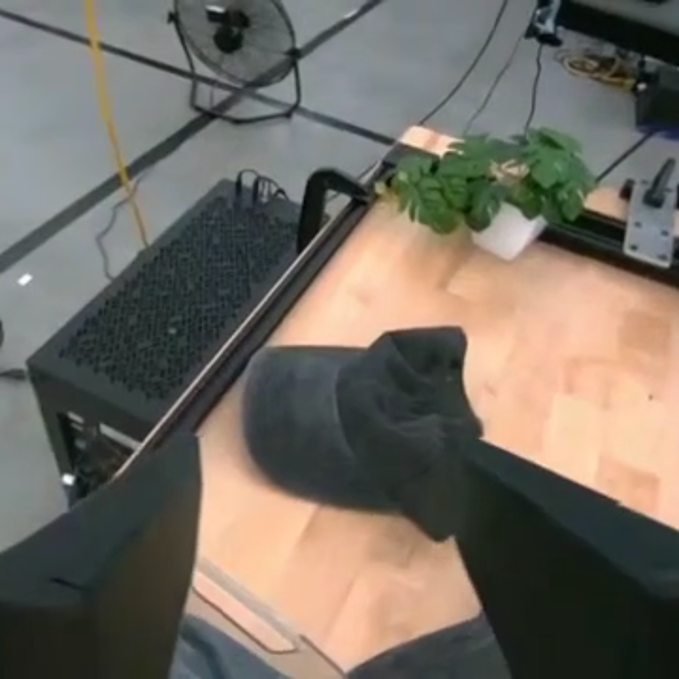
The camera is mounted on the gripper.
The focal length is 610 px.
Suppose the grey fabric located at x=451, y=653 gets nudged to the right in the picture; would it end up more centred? No.
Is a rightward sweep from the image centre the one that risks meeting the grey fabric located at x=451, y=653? Yes.
